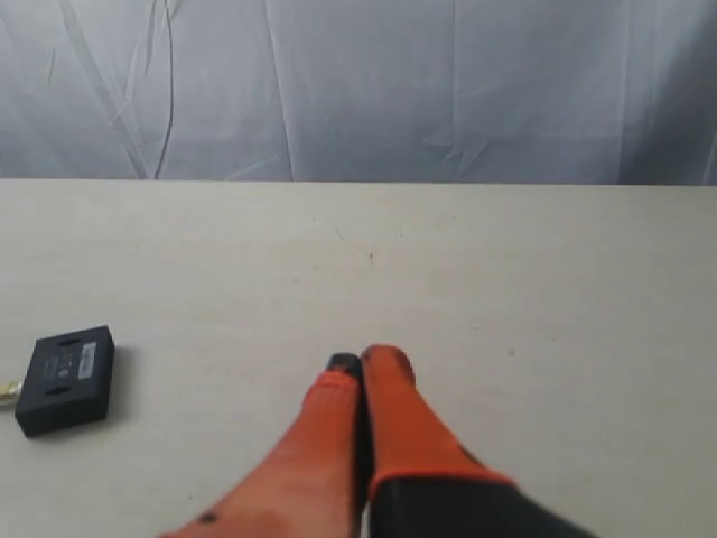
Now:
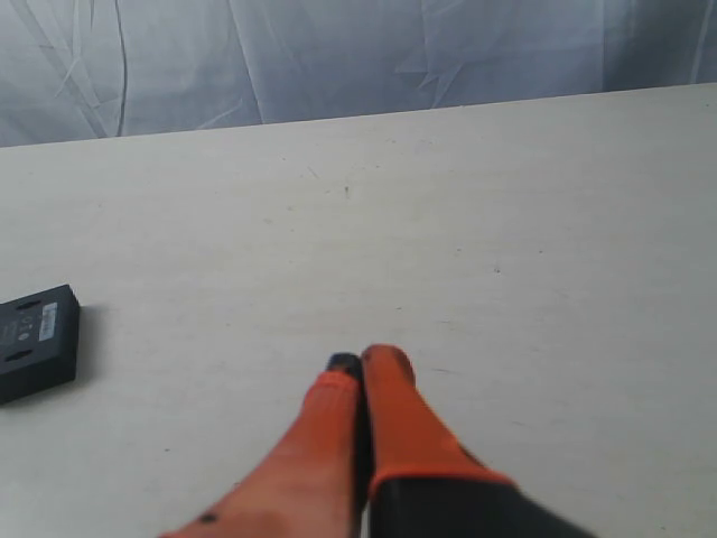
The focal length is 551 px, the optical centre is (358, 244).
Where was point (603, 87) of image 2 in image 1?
[618, 180]
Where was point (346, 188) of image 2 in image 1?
[370, 254]
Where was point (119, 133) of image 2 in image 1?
[159, 176]
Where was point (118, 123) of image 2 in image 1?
[158, 165]
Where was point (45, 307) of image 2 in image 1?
[84, 346]
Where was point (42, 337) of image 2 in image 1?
[80, 376]
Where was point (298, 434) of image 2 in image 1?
on the gripper
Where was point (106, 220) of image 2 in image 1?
[143, 262]
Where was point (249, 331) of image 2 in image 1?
[271, 387]
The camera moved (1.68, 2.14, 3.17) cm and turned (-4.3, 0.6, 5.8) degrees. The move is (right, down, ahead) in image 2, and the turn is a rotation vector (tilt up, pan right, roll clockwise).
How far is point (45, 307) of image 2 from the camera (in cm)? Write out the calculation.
Match in image 1: (84, 346)
Lens distortion: small
Corrected for the turn = (84, 346) rotated by (4.3, -0.6, -5.8) degrees = (90, 331)
Shift in x = 90 - 45 = 45 px
Pixels from centre = 90 - 358 = -268 px
Depth = (focal length × move right - pixels from centre × move ahead) / shift = (551 × 1.68 - (-268) × 3.17) / 45 = (925.68 - (-849.56)) / 45 = 1775.24 / 45 = 39.4 cm
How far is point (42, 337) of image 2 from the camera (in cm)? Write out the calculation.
Match in image 1: (80, 376)
Lens distortion: small
Corrected for the turn = (80, 376) rotated by (4.3, -0.6, -5.8) degrees = (90, 361)
Shift in x = 90 - 42 = 48 px
Pixels from centre = 90 - 358 = -268 px
Depth = (focal length × move right - pixels from centre × move ahead) / shift = (551 × 1.68 - (-268) × 3.17) / 48 = (925.68 - (-849.56)) / 48 = 1775.24 / 48 = 37.0 cm
